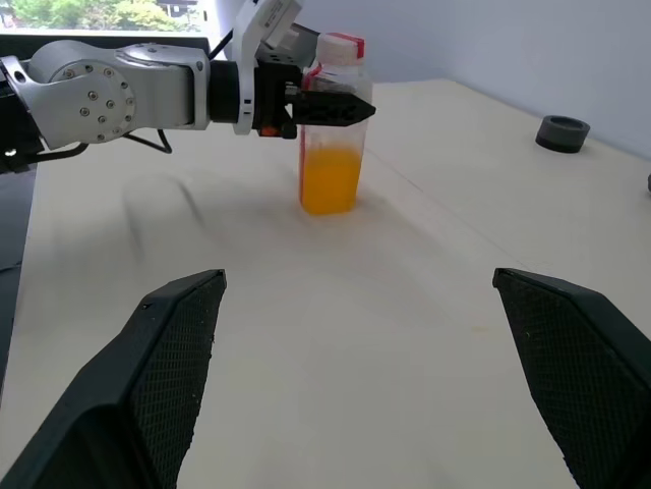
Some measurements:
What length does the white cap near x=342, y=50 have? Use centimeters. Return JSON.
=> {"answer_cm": 3.9}
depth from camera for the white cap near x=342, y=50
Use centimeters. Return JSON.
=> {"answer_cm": 31.6}
